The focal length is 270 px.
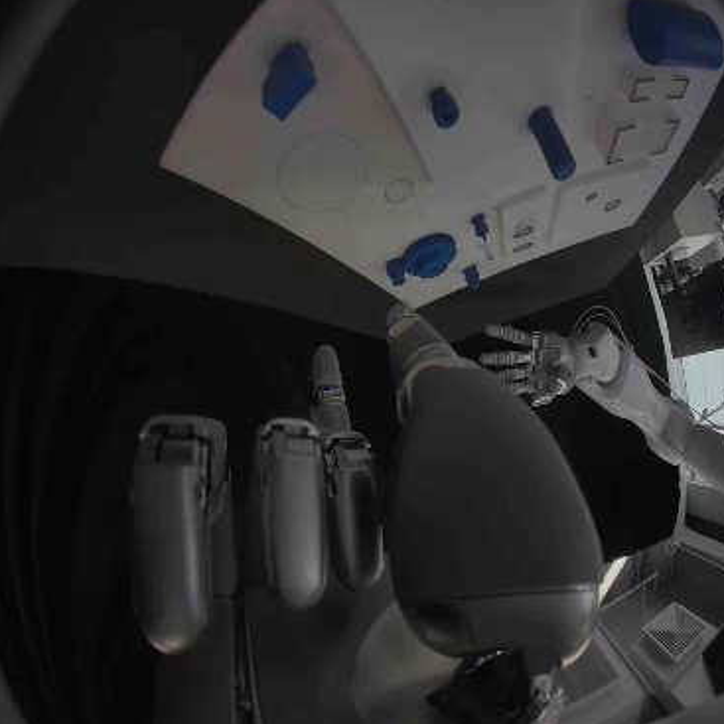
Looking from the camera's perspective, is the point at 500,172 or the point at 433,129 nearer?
the point at 433,129

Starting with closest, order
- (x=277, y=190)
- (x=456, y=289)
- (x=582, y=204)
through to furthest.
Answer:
(x=277, y=190)
(x=582, y=204)
(x=456, y=289)

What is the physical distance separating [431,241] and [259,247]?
0.539 feet

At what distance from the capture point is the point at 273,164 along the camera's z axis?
14.8 centimetres

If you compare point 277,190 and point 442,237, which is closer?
point 277,190

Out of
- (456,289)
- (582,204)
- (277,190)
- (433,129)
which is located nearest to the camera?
(433,129)

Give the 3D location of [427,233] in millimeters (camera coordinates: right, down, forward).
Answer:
(64, -105, 255)

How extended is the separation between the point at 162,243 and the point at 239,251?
0.223ft

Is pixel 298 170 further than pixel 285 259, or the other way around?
pixel 285 259

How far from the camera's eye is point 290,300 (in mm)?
328

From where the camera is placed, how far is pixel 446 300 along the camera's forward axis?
1.466 ft

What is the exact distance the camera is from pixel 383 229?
23.7cm

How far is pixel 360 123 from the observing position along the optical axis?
13.7cm

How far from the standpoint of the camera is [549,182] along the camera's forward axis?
19.4 centimetres

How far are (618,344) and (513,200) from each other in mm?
356

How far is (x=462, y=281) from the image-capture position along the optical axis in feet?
1.228

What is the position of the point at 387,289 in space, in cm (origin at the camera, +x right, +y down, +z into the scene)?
(3.4, -7.8, 34.8)

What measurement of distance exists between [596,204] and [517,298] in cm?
31.3

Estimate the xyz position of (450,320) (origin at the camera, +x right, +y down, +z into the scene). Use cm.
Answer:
(19.1, -7.5, 55.5)

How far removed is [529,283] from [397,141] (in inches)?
16.05

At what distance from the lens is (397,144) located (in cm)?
15.6

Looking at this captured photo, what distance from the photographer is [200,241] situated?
191 mm

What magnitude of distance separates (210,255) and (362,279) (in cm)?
17.4
